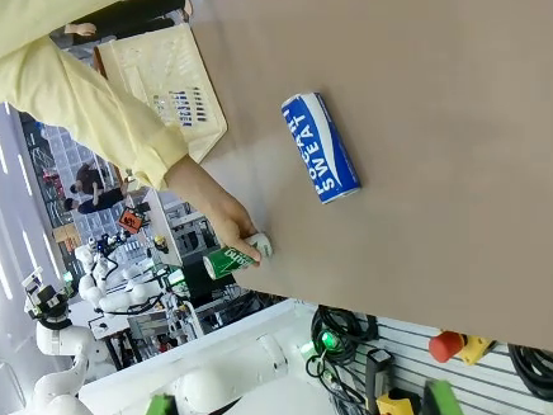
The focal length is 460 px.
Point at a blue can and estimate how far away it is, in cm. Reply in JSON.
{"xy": [312, 128], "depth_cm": 51.2}
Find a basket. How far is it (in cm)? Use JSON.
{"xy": [157, 66], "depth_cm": 79.1}
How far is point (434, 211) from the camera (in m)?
0.429
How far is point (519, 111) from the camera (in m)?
0.297
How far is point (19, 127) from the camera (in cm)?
432.5
